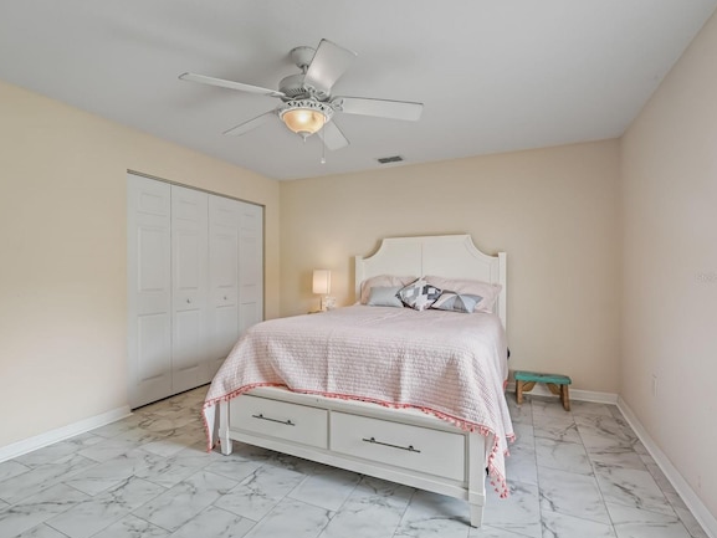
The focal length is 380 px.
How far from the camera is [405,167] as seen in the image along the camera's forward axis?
4188mm

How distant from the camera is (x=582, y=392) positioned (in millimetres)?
3471

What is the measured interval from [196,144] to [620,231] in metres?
3.86

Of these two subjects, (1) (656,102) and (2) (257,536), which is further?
(1) (656,102)

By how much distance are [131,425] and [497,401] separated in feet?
8.68

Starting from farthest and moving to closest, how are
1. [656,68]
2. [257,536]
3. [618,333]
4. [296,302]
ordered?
1. [296,302]
2. [618,333]
3. [656,68]
4. [257,536]

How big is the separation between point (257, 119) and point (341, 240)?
2.41 m

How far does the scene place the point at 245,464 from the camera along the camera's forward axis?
222 centimetres

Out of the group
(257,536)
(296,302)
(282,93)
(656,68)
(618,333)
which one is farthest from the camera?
(296,302)

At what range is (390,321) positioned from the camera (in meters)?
2.64

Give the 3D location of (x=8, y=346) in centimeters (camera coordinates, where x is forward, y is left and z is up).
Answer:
(227, 220, -48)

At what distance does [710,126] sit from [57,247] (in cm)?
381

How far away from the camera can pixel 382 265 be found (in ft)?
13.7

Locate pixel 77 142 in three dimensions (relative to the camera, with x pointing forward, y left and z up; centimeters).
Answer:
(267, 204, 92)

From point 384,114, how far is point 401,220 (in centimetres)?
216

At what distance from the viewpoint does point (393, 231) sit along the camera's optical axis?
4.24 m

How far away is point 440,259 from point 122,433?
10.3 ft

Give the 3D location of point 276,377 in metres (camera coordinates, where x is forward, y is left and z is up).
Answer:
(2.20, 0.49, -0.64)

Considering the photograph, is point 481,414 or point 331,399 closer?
point 481,414

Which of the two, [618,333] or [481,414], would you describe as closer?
[481,414]

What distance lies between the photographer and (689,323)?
1.98 m

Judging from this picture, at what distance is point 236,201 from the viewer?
420 cm

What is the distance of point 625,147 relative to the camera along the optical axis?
3.23 m
